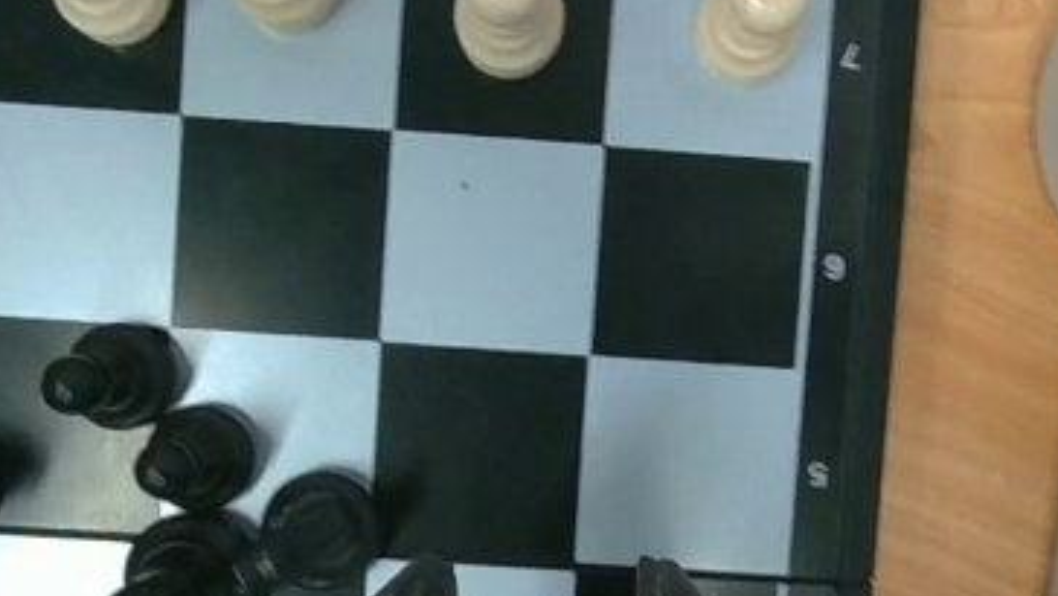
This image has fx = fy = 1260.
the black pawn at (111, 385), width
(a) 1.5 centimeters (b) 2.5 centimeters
(a)

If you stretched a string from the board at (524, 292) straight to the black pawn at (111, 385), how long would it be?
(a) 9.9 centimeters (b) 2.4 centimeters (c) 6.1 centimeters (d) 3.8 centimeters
(c)

